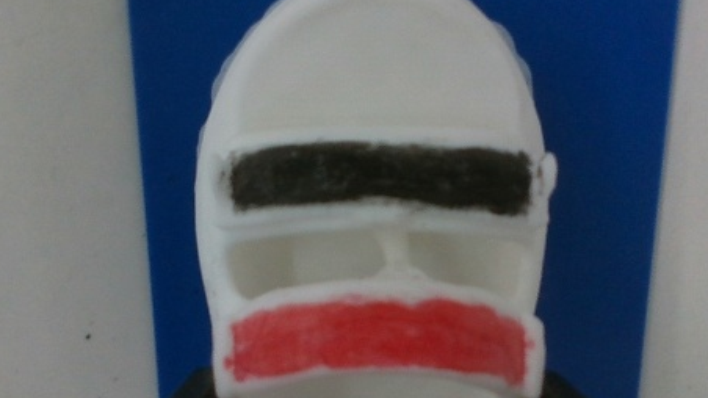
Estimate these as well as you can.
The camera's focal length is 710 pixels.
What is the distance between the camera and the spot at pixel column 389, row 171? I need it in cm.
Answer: 9.1 centimetres
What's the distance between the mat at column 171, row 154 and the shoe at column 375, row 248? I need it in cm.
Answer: 5.3 centimetres
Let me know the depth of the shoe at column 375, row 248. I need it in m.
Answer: 0.092 metres
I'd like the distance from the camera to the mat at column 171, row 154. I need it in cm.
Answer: 12.7 centimetres
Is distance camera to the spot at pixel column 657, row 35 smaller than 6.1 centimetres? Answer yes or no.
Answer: No
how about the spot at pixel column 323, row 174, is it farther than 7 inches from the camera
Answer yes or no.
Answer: No
